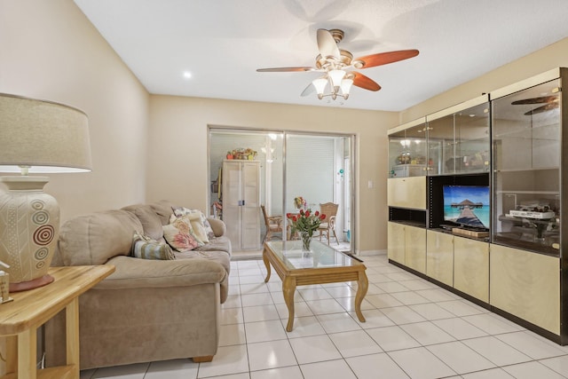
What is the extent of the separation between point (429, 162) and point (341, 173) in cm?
166

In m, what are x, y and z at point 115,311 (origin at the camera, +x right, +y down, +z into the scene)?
(-1.04, 0.75, 1.65)

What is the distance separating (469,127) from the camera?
112 inches

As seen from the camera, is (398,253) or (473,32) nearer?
(473,32)

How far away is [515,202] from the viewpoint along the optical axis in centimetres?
244

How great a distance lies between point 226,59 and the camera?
9.37ft

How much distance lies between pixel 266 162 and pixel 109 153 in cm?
237

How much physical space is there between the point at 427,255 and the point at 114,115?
3.91 m

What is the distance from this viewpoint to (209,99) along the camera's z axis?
409 cm

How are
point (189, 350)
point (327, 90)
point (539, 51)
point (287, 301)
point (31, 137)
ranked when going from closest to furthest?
point (31, 137) < point (189, 350) < point (287, 301) < point (539, 51) < point (327, 90)

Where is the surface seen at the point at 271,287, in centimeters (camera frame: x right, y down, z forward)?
(-15, 116, 317)

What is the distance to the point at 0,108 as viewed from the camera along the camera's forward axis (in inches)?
39.0

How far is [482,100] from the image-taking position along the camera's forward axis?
2635 millimetres

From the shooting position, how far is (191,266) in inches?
67.5

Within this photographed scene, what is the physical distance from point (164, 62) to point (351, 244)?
12.8ft

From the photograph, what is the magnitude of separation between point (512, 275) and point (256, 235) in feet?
10.8

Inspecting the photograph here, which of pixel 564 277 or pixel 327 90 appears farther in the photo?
pixel 327 90

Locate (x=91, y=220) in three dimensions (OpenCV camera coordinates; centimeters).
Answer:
(-124, 20, 173)

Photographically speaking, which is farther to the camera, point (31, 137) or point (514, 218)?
point (514, 218)

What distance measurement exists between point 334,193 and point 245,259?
192cm

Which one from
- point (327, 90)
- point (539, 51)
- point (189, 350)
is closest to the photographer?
point (189, 350)

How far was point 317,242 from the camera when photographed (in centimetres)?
328

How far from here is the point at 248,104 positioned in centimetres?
423
